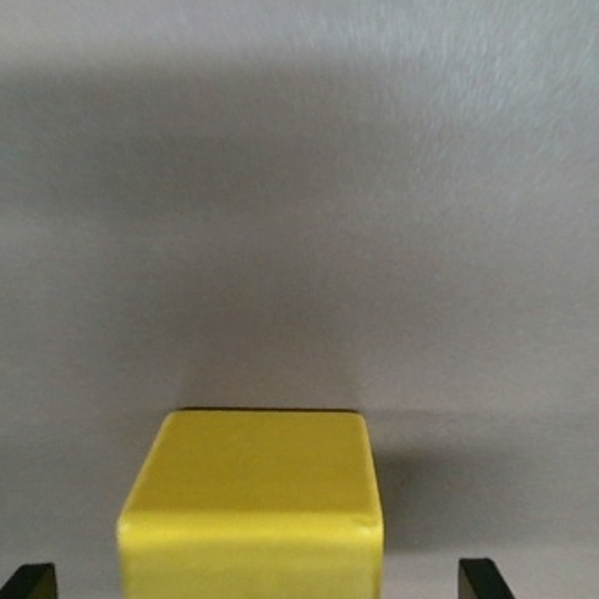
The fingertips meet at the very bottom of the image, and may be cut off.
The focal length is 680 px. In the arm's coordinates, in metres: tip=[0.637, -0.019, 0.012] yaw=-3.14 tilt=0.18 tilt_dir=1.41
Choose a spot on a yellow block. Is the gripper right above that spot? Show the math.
Yellow block: at (249, 594)
Going straight down, the gripper lands at: (258, 573)
Gap right in the picture ≈ 0.001 m
Gap up in the picture ≈ 0.019 m, ignoring height (the point only appears below the landing spot because of the viewpoint)
Picture right, in the arm's axes = (cos(yaw), sin(yaw)) = (cos(-3.14), sin(-3.14)) = (-1.000, -0.002)
Picture up, in the arm's axes = (-sin(yaw), cos(yaw)) = (0.002, -1.000)
Move = gap right × picture right + gap up × picture up = 0.001 × (-1.000, -0.002) + 0.019 × (0.002, -1.000) = (-0.001, -0.019) m
New position = tip + move = (0.637, -0.019) + (-0.001, -0.019) = (0.636, -0.038) m
Length of the move = √((-0.001)² + (-0.019)²) = 0.019 m
Lined up (within 0.02 m)? 0.019 < 0.02, so yes
